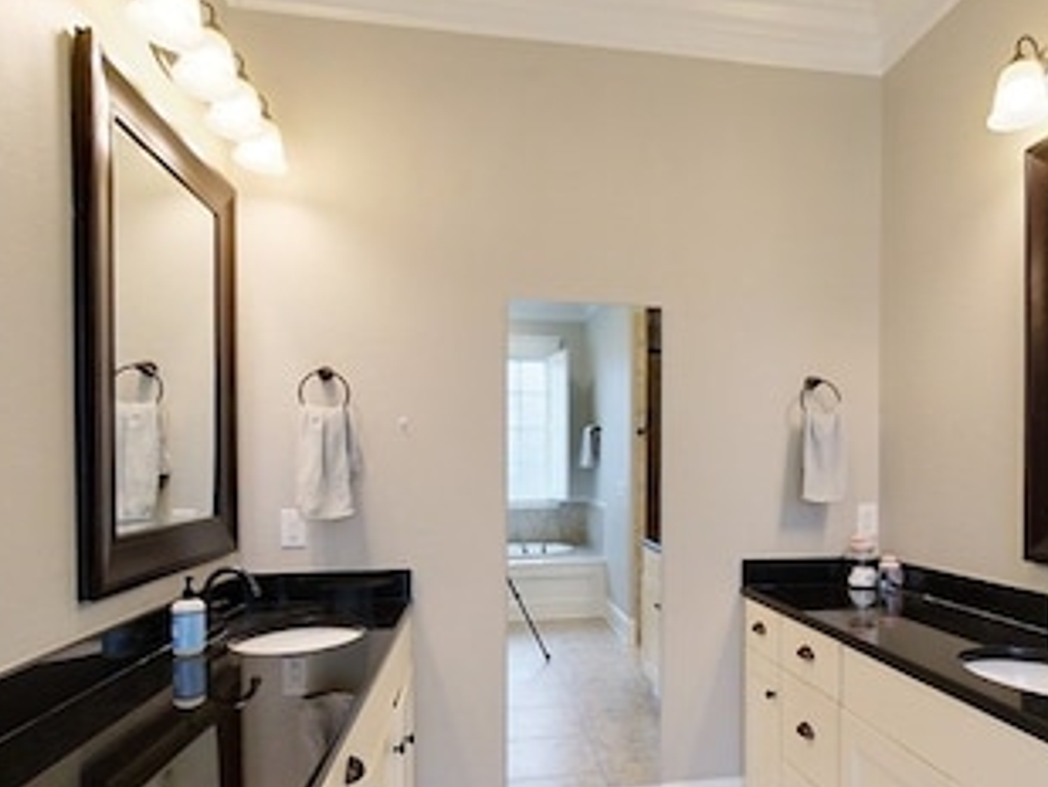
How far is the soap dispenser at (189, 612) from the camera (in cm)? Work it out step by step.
Opposite edges: (186, 577), (191, 656)
True span ≈ 17.8 cm
Span in pixels = √((191 − 186)² + (656 − 577)²) = 79 px
Focal length ≈ 770 px
Depth = focal length × true span ÷ span in pixels = 770 × 17.8 ÷ 79 = 173.5 cm
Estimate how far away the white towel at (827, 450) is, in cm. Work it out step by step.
Opposite edges: (824, 407), (824, 504)
True span ≈ 32.9 cm
Span in pixels = 504 − 407 = 97 px
Depth = focal length × true span ÷ span in pixels = 770 × 32.9 ÷ 97 = 261.2 cm
